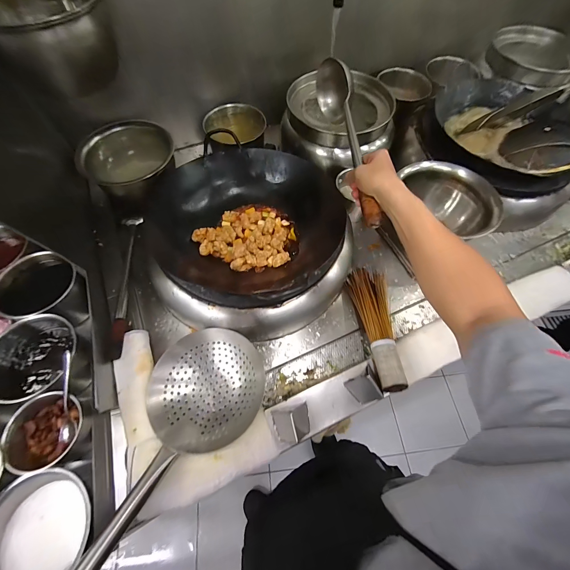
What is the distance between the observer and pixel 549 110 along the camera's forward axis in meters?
0.823

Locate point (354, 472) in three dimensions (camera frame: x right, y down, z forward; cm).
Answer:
(14.0, 37.7, 54.6)

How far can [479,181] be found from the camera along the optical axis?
0.704 m

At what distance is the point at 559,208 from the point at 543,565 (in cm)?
103.6

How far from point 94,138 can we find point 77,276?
1.313ft

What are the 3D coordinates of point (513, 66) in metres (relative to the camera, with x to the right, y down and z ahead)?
(0.801, -0.768, 0.955)

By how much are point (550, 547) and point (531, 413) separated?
0.290ft

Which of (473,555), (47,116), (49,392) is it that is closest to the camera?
(473,555)

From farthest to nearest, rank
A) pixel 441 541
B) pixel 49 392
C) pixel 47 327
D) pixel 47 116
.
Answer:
pixel 47 116, pixel 47 327, pixel 49 392, pixel 441 541

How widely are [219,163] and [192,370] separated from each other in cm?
52.6

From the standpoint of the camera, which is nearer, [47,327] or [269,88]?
[47,327]

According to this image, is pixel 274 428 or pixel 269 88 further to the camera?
pixel 269 88

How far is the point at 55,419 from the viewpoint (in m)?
0.491

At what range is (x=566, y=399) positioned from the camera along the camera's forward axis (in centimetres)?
21.3

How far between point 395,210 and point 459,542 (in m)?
0.383

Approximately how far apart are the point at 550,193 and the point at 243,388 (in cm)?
96.9

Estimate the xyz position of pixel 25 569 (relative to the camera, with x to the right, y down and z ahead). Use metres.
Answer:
(-0.405, 0.444, 0.423)

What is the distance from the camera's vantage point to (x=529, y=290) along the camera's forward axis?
0.690m

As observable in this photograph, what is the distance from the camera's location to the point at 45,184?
71.4cm

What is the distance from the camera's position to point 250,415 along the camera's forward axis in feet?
1.759

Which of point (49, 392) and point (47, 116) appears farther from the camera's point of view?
point (47, 116)

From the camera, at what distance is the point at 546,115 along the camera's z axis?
32.73 inches

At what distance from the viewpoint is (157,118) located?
916 millimetres
